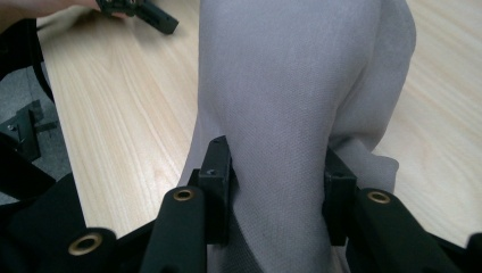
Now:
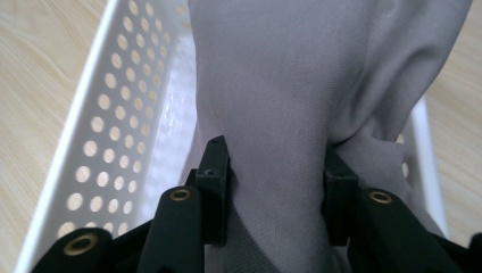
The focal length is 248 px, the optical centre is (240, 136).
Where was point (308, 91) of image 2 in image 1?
moved
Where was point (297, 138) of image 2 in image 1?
moved
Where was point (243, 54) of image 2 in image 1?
moved
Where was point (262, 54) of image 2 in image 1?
moved
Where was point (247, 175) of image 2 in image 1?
moved
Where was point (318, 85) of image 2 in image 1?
moved
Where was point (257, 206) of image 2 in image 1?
moved
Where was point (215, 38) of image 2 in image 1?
moved
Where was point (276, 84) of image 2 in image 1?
moved
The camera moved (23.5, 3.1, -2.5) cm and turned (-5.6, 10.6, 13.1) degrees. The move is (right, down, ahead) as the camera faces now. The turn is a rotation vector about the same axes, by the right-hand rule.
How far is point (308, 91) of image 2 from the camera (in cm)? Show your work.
In image 1: it moved, so can't triangulate
Estimated depth: about 7.7 cm
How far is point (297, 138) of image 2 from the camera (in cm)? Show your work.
In image 1: it moved, so can't triangulate
Estimated depth: about 7.4 cm
